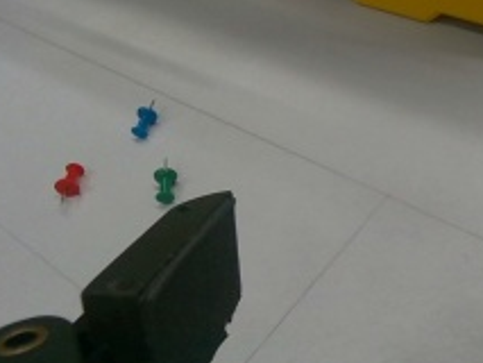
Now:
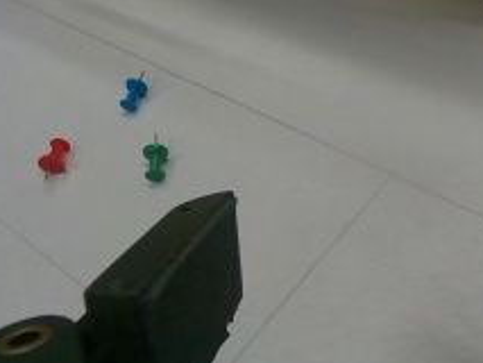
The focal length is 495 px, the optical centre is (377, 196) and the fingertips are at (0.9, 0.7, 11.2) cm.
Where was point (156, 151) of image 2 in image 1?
[166, 175]
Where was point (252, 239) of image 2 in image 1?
[256, 256]
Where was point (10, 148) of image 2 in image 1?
[27, 172]
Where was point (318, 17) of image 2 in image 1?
[318, 49]
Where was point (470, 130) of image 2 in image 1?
[460, 154]
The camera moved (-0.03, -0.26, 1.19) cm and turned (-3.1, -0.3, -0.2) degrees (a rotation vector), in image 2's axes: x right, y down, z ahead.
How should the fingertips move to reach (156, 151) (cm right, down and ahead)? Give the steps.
Match in image 1: (166, 175)
Lens distortion: small
Corrected for the turn = (166, 175) rotated by (3.1, 0.3, 0.2) degrees = (168, 147)
Disparity in x = 168 - 156 = 12 px
Pixels from centre = 168 - 377 = -209 px
Depth = (focal length · move right - pixels from centre · move ahead) / disparity = (495 · (-0.03) - (-209) · 1.19) / 12 = (-14.85 - (-248.71)) / 12 = 233.86 / 12 = 19.5 cm
Right of the camera = (x - centre x) · depth / focal length = (156 - 377) · 19.5 / 495 = -8.7 cm
Down from the camera = (y - centre y) · depth / focal length = (151 - 196) · 19.5 / 495 = -1.8 cm
From the fingertips = (right, down, depth) - fingertips = (-8.7, -1.8, 19.5) - (0.9, 0.7, 11.2) = (-9.6, -2.5, 8.3) cm
Is that point where the fingertips would close? no
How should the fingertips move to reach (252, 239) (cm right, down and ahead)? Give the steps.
Match in image 1: (256, 256)
Lens distortion: small
Corrected for the turn = (256, 256) rotated by (3.1, 0.3, 0.2) degrees = (259, 229)
Disparity in y = 229 - 239 = -10 px
Pixels from centre = 229 - 196 = 33 px
Depth = (focal length · move down - pixels from centre · move ahead) / disparity = (495 · (-0.26) - 33 · 1.19) / (-10) = (-128.7 - 39.27) / (-10) = -167.97 / (-10) = 16.8 cm
Right of the camera = (x - centre x) · depth / focal length = (252 - 377) · 16.8 / 495 = -4.2 cm
Down from the camera = (y - centre y) · depth / focal length = (239 - 196) · 16.8 / 495 = 1.5 cm
From the fingertips = (right, down, depth) - fingertips = (-4.2, 1.5, 16.8) - (0.9, 0.7, 11.2) = (-5.1, 0.8, 5.6) cm
Is that point where the fingertips would close? no
